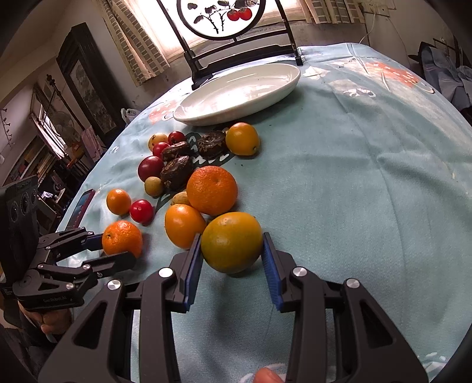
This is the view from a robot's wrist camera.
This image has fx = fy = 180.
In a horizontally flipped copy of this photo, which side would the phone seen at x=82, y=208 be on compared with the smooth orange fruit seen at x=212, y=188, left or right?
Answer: Right.
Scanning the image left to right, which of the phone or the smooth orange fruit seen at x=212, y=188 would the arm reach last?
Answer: The smooth orange fruit.
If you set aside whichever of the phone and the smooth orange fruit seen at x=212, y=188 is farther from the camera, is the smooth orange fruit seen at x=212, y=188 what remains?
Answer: Yes.
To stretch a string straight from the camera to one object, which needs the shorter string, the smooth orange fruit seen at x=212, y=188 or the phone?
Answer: The smooth orange fruit.
